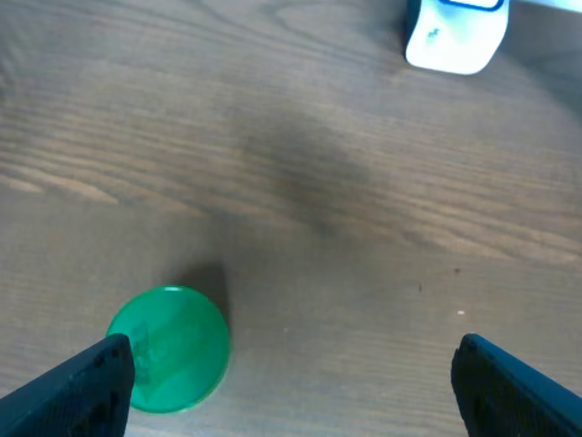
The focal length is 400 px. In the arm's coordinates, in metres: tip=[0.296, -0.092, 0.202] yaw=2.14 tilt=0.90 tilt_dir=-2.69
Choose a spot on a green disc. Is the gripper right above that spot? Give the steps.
Green disc: pixel (170, 320)
Spot straight below the gripper: (244, 385)
Offset right in the image ≈ -0.045 m
Offset up in the image ≈ 0.029 m
Image right, in the arm's axes = (cos(yaw), sin(yaw)) = (cos(2.14), sin(2.14)) = (-0.539, 0.842)
Image up, in the arm's axes = (-sin(yaw), cos(yaw)) = (-0.842, -0.539)
Move = offset right × image right + offset up × image up = -0.045 × (-0.539, 0.842) + 0.029 × (-0.842, -0.539) = (0.000, -0.054) m
New position = tip + move = (0.296, -0.092) + (0.000, -0.054) = (0.296, -0.146) m
Length of the move = √(0.000² + (-0.054)²) = 0.054 m
Lined up (within 0.02 m)? 0.054 ≥ 0.02, so no
